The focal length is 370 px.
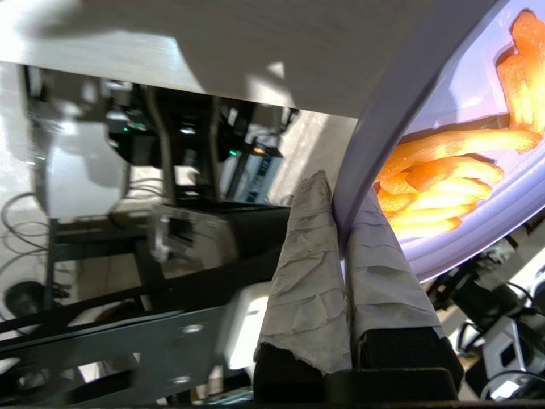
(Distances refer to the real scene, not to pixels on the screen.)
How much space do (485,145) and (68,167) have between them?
84.7cm

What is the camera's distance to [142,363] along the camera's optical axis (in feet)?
1.207

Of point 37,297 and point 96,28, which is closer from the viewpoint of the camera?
point 96,28

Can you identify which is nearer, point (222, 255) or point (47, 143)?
point (222, 255)

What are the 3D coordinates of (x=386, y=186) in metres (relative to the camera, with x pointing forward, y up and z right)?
(0.155, 0.008, 0.049)

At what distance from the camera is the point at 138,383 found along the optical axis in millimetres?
387

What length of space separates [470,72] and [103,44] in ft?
0.463

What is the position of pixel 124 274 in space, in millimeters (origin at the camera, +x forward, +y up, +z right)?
(1347, -247, -520)

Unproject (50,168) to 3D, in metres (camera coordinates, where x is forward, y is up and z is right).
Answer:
(0.801, 0.073, -0.457)

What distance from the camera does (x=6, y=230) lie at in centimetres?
113.0

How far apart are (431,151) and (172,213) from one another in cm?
60.5

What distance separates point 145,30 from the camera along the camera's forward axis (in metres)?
0.151

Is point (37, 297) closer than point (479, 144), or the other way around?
point (479, 144)

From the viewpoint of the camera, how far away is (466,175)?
0.156 meters

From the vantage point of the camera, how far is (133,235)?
1.233 m

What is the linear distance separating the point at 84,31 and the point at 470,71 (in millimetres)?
145

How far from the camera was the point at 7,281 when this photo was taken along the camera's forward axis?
4.127ft

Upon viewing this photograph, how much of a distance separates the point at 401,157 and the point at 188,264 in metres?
0.551

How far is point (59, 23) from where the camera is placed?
0.453 ft

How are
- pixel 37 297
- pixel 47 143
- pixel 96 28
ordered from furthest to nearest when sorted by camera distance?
pixel 37 297, pixel 47 143, pixel 96 28

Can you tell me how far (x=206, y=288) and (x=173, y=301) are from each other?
3.7 centimetres

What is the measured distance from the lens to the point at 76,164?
82.3 centimetres

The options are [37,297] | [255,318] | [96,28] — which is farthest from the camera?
[37,297]
